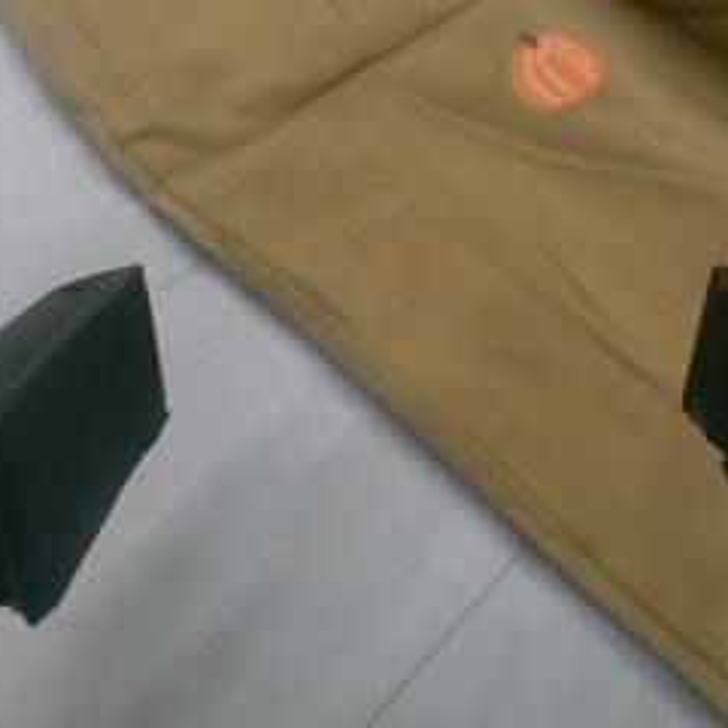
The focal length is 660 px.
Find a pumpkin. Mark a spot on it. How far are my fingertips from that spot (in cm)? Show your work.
Where the fingertips would meet: pixel (438, 402), depth ≈ 11.2 cm
Pumpkin: pixel (556, 74), depth ≈ 17.0 cm
Ahead = object depth − fingertip depth = 17.0 − 11.2 = 5.8 cm
Right of the fingertips ≈ 3.6 cm
Down from the fingertips ≈ -8.2 cm
Straight-line distance = √(ahead² + right² + down²) = √(5.8² + 3.6² + (-8.2)²) = 10.7 cm
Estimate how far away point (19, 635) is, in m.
0.109
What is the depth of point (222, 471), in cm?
12.6
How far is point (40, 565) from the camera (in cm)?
7.1
